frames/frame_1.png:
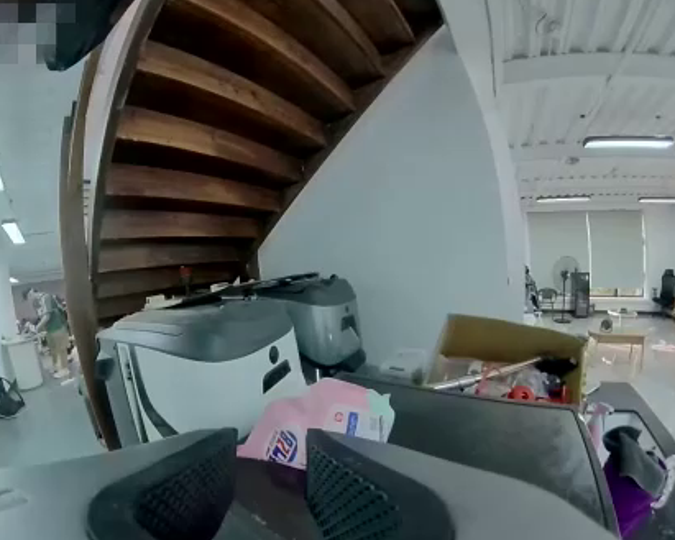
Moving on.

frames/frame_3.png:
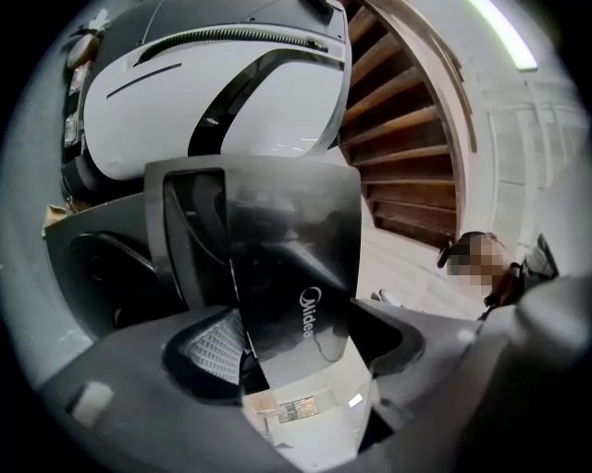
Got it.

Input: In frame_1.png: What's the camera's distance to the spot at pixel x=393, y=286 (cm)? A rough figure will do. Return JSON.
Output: {"result_cm": 152}
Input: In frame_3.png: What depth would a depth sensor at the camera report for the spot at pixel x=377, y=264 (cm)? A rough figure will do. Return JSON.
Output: {"result_cm": 214}
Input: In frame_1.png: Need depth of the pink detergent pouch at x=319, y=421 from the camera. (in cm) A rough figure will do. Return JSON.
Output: {"result_cm": 27}
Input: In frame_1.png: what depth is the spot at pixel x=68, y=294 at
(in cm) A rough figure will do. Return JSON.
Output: {"result_cm": 85}
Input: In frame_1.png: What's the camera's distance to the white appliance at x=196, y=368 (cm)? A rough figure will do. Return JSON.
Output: {"result_cm": 46}
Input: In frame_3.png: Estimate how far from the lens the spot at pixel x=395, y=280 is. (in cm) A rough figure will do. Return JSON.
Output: {"result_cm": 179}
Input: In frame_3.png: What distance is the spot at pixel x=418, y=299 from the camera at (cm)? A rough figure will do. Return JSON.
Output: {"result_cm": 131}
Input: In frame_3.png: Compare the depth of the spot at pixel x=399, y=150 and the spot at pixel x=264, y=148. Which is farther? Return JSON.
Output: {"result": "spot at pixel x=399, y=150"}
